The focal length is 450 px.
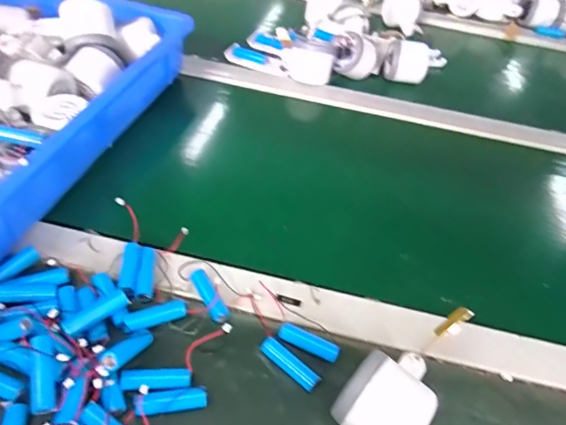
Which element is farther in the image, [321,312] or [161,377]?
[321,312]

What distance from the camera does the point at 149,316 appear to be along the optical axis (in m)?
0.363

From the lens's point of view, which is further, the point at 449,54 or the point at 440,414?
the point at 449,54

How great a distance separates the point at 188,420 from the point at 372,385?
0.453ft

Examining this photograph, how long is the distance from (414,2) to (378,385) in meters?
0.712

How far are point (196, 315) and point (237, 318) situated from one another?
0.035m

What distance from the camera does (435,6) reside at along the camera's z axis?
2.839ft

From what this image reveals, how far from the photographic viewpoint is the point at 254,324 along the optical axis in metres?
0.380

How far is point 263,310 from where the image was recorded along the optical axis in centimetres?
39.3

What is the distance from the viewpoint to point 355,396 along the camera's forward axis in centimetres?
30.5

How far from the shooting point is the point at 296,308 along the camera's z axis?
1.300 feet

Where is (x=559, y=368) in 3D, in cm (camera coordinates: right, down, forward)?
(23.8, 13.4, 38.4)

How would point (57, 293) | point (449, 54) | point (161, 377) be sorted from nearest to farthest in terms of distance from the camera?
1. point (161, 377)
2. point (57, 293)
3. point (449, 54)

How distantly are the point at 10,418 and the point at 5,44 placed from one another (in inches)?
16.25

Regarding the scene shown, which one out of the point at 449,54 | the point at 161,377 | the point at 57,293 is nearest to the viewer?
the point at 161,377

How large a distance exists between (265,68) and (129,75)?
0.246 metres

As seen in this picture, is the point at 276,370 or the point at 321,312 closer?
the point at 276,370

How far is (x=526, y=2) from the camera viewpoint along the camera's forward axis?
2.740ft

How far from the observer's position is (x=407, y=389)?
12.11 inches

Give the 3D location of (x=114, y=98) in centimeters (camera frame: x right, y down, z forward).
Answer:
(-17.0, -11.5, 44.8)

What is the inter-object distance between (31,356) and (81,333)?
0.130 feet

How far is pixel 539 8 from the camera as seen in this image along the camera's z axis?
82.4 cm

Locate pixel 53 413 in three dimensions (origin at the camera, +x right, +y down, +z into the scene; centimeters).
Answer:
(-15.2, 13.3, 29.5)
